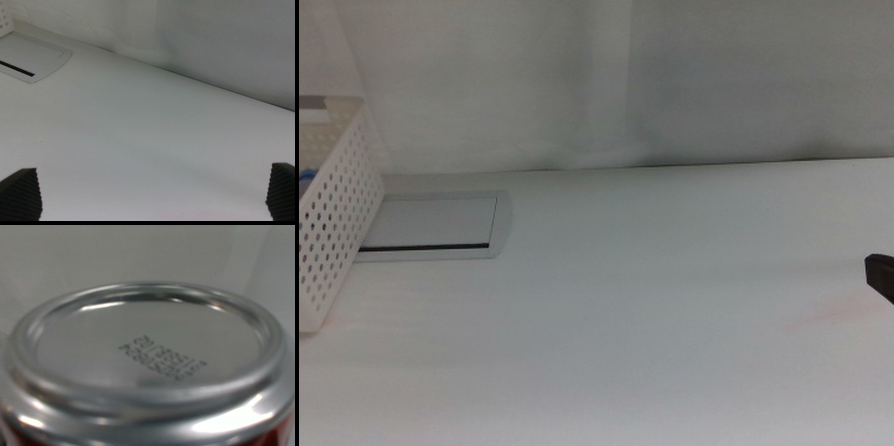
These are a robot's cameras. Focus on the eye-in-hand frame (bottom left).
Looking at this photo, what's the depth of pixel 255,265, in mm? Pixel 255,265 has a depth from the camera of 243 millimeters.
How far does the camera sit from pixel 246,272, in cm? The depth of pixel 246,272 is 25.2 centimeters.
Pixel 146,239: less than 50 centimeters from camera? Yes.
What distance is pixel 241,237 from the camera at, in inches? Pixel 241,237 has a depth from the camera of 8.7 inches.
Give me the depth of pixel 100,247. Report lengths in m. The depth of pixel 100,247 is 0.246 meters.
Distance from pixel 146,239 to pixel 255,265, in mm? Pixel 146,239 lies at a distance from pixel 255,265 of about 99 millimeters.
